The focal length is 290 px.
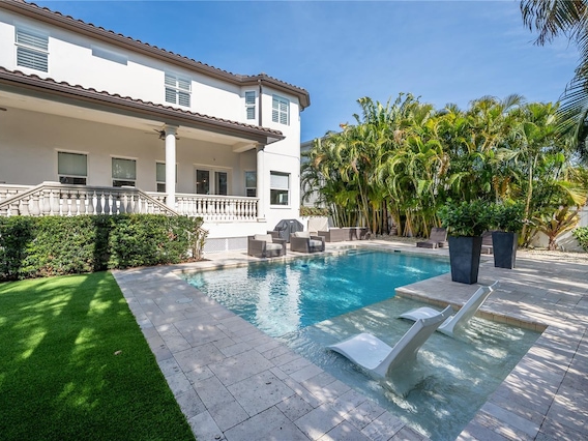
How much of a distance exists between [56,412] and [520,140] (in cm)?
1730

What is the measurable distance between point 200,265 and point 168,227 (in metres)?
1.77

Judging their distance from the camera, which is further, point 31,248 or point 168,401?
point 31,248

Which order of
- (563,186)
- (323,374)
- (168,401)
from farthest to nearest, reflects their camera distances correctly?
(563,186) → (323,374) → (168,401)

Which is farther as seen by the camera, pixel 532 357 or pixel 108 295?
pixel 108 295

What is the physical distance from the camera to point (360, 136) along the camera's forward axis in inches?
718

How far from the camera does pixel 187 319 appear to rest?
518 centimetres

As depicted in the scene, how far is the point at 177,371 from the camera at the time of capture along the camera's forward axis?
3.46m

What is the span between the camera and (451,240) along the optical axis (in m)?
7.98

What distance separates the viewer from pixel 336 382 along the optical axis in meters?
3.32

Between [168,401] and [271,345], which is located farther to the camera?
[271,345]

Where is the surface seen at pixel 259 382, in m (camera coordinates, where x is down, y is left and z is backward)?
(1.80, 0.38, -3.25)

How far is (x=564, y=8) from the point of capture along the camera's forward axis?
250 inches

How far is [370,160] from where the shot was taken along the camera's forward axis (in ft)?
60.0

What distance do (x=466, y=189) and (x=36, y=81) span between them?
18.7 m

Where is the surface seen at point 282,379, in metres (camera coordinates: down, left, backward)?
(1.80, 0.13, -3.32)

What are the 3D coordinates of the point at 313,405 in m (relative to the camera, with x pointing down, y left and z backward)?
(1.81, -0.19, -2.87)

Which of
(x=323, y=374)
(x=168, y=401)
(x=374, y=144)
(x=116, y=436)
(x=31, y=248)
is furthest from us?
(x=374, y=144)

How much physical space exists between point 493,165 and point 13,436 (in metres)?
17.0

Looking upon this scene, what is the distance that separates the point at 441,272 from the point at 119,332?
9503mm

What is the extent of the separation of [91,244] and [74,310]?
385 centimetres

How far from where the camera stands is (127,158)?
1361cm

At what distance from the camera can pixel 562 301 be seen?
6.21m
